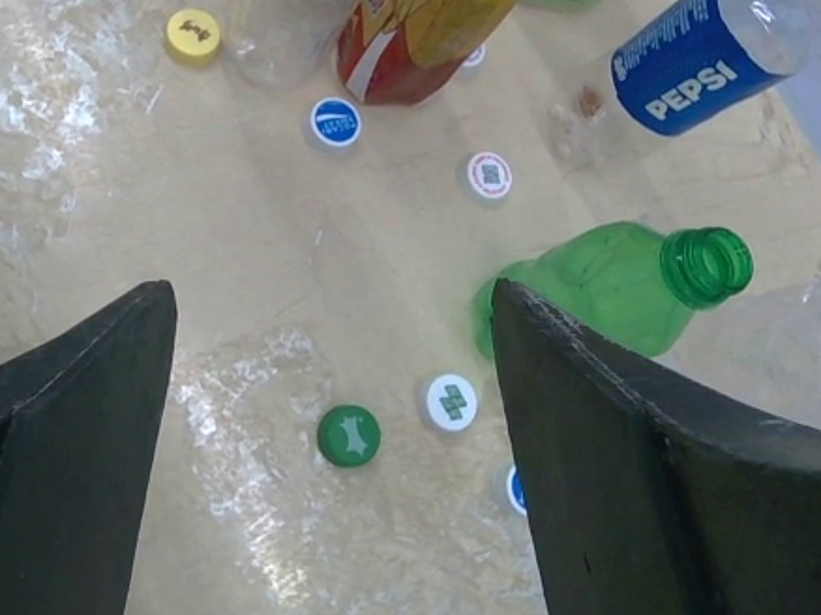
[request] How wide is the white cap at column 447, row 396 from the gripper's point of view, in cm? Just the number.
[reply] 3.1
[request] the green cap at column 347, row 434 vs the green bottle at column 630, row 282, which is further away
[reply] green cap
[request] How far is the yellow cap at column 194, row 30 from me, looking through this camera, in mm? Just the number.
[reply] 398
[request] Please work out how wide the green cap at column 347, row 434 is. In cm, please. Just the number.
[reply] 3.0
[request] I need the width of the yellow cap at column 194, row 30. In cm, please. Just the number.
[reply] 2.8
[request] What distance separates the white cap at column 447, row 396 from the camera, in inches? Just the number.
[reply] 15.0
